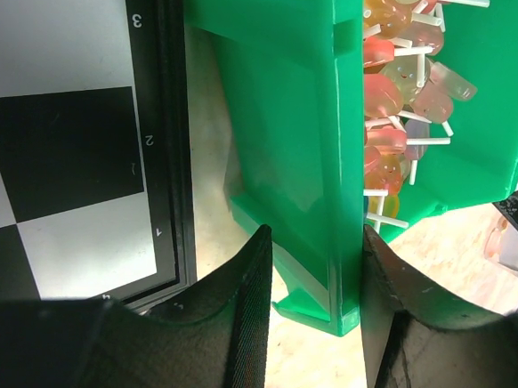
Input: gripper to the checkerboard located at <52, 230>: go left or go right?
Output: Left
Input: How far the fingers are from the green bin located at <280, 15>?
Output: 8 centimetres
Input: Depth of the checkerboard located at <52, 230> from the viewer?
Output: 11 centimetres
